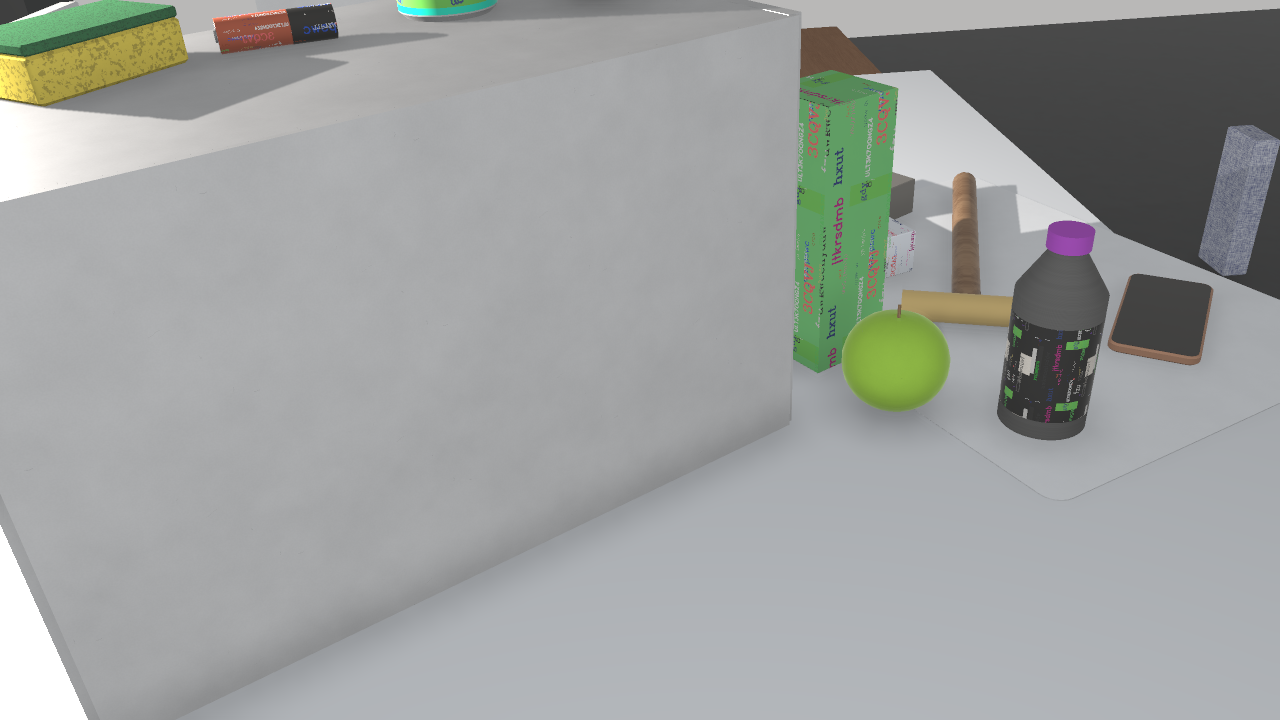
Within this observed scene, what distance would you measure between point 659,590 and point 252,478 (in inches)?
9.87

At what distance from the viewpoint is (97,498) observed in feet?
1.691

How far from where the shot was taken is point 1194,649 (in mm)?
597

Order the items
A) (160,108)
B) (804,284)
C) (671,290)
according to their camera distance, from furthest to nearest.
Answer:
(804,284) > (671,290) > (160,108)

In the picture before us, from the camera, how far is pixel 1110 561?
2.172 feet

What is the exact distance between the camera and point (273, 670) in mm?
617

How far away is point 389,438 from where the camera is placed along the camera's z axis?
0.601 meters

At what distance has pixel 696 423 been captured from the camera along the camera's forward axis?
0.748 meters

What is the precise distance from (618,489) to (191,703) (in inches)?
11.38

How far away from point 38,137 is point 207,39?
0.627ft

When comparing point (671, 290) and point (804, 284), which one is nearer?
point (671, 290)

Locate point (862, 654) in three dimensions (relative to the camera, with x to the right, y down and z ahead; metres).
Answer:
(0.126, 0.167, 0.606)

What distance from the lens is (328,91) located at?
22.12 inches

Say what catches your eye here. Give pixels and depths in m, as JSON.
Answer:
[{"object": "phone", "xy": [1162, 319], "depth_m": 0.901}, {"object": "sponge", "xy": [86, 49], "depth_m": 0.575}]

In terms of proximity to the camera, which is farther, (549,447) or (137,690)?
(549,447)

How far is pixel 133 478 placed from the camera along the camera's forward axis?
522 mm

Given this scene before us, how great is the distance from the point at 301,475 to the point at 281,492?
14 millimetres

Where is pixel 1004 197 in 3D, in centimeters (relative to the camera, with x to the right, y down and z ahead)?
(39.9, -17.8, 116.7)
